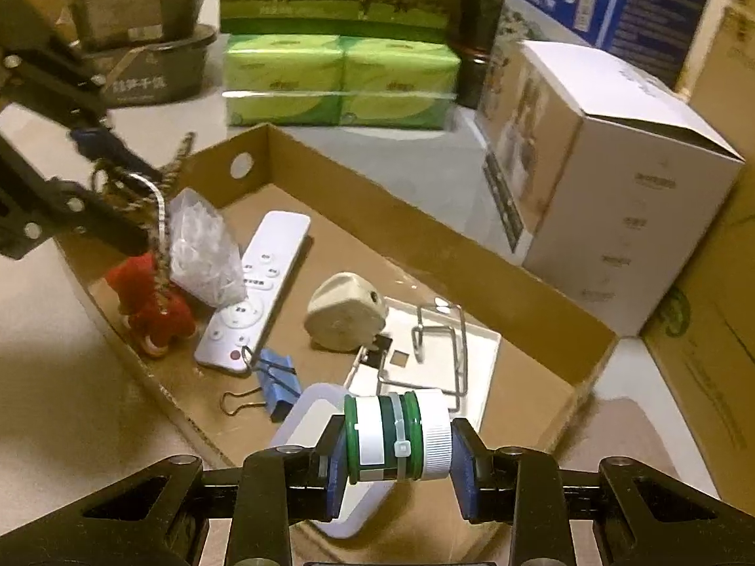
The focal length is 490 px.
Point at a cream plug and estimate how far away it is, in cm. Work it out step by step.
Pixel: (345, 311)
Endpoints: (307, 304), (385, 322)
Span in the image = sqrt((385 - 307)^2 + (322 - 304)^2) = 80 px
Actual span: about 4.9 cm
Depth = focal length * actual span / span in the image = 490 * 4.9 / 80 = 30.0 cm
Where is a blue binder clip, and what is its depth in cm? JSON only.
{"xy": [273, 373], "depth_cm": 28.8}
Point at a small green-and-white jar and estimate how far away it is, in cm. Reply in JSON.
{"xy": [398, 435], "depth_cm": 12.9}
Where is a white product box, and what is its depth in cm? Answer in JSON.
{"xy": [604, 180], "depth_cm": 25.9}
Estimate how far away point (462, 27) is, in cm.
53.9
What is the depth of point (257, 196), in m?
0.420
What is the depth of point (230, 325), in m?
0.308
